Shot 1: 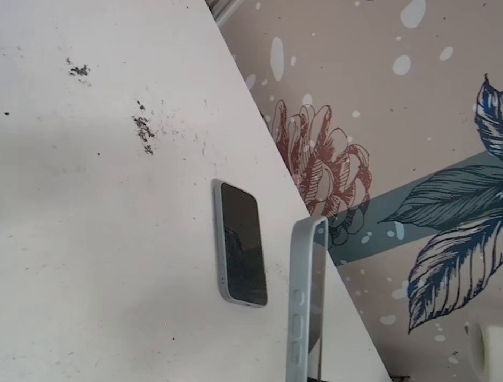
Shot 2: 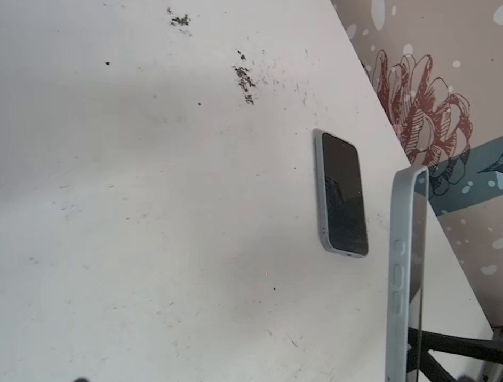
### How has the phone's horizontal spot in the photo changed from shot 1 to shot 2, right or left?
Right.

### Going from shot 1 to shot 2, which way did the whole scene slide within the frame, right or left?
Right.

